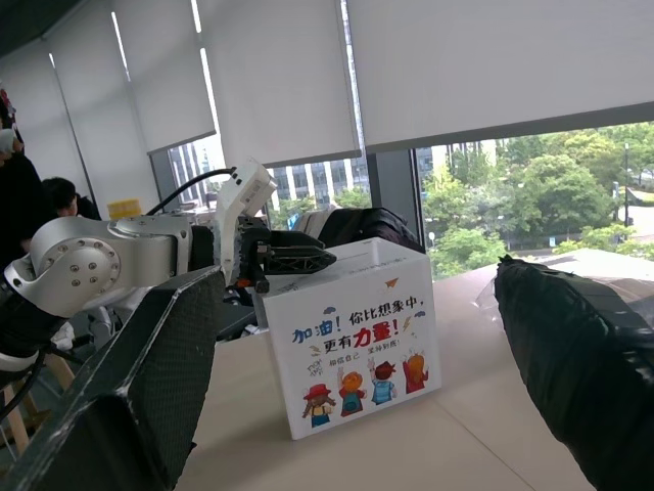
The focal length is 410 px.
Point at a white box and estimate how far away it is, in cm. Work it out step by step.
Position in the image: (353, 317)
Edges: (274, 352), (435, 316)
Apparent span = √((435 - 274)² + (352 - 316)²) = 165 px
Real span ≈ 14.8 cm
Depth = focal length × real span / apparent span = 410 × 14.8 / 165 = 36.8 cm
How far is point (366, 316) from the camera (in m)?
0.347
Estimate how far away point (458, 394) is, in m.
0.379
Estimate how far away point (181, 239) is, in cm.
32.4
